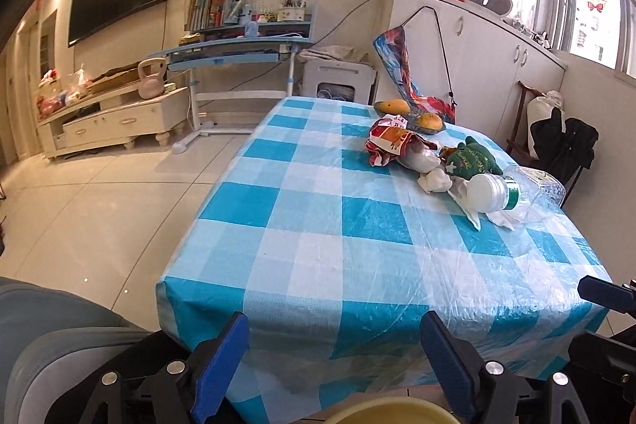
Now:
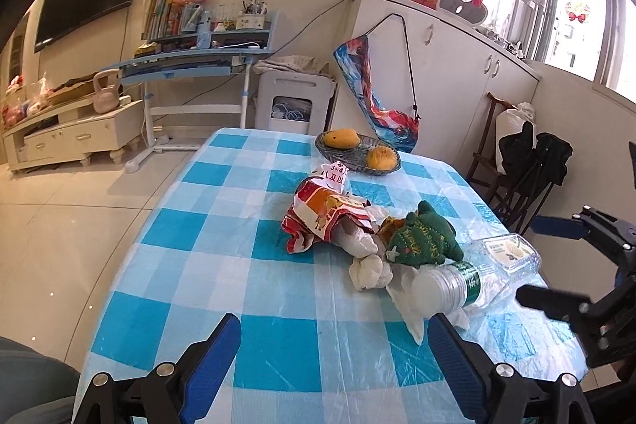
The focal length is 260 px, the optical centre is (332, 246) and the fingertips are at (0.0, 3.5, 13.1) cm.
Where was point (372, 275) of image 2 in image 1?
[437, 180]
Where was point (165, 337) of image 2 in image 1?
[277, 207]
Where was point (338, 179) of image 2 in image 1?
[401, 125]
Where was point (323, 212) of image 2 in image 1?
[396, 139]
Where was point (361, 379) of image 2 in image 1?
[440, 242]
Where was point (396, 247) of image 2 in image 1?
[453, 162]
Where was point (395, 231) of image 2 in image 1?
[450, 154]
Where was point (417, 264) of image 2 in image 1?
[469, 176]
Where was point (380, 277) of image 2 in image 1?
[443, 183]
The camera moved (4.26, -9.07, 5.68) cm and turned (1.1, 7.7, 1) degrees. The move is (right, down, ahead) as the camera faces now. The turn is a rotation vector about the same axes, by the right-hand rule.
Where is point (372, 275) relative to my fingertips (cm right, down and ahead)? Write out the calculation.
In image 1: (437, 180)
Lens distortion: too large to triangulate
Estimated depth ≈ 21.0 cm
Right of the camera = (x - centre x) * depth / focal length = (372 - 332) * 21.0 / 260 = 3.2 cm
Down from the camera = (y - centre y) * depth / focal length = (275 - 246) * 21.0 / 260 = 2.3 cm
From the fingertips = (right, down, depth) - fingertips = (3.2, 2.3, 21.0) - (0.0, 3.5, 13.1) = (3.2, -1.2, 7.9) cm
Between the fingers? no
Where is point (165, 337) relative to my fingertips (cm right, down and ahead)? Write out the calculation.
In image 1: (277, 207)
Lens distortion: too large to triangulate
Estimated depth ≈ 14.4 cm
Right of the camera ≈ -11.5 cm
Down from the camera ≈ 6.3 cm
From the fingertips = (right, down, depth) - fingertips = (-11.5, 6.3, 14.4) - (0.0, 3.5, 13.1) = (-11.5, 2.8, 1.3) cm
Between the fingers? no
